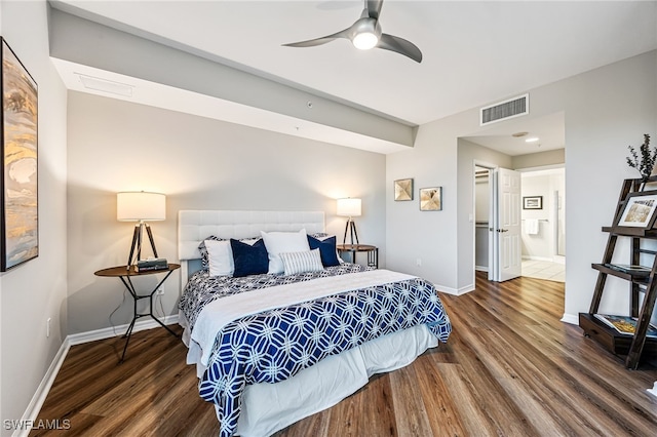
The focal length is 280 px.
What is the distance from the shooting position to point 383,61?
2.76m

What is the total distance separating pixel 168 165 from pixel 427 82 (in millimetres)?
3089

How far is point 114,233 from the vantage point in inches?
110

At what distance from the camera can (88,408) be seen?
1.74 metres

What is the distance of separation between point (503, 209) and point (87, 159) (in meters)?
6.02

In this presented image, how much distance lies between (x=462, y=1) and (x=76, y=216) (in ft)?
12.3

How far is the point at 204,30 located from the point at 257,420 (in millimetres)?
2881

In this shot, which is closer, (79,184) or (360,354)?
(360,354)

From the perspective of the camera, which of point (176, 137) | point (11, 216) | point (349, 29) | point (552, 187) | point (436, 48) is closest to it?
point (11, 216)

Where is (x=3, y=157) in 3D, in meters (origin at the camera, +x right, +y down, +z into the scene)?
(-1.47, -0.28, 1.25)

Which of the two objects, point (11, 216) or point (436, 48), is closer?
point (11, 216)

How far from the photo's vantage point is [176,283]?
3.12m

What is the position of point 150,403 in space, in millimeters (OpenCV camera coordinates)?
(-1158, 1205, 1800)

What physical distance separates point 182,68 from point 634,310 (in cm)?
487

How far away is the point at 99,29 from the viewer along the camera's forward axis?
2.25 meters

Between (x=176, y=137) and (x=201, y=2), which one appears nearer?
(x=201, y=2)

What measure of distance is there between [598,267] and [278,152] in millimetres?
3827

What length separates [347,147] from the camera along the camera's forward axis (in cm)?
469

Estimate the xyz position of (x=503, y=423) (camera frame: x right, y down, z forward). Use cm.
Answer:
(103, 120, 162)

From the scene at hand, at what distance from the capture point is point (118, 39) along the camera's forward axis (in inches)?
91.3

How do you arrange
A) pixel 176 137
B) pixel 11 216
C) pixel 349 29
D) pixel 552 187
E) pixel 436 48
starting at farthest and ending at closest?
pixel 552 187 → pixel 176 137 → pixel 436 48 → pixel 349 29 → pixel 11 216

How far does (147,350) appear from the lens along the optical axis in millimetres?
2506

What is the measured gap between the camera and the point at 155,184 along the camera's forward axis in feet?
9.91
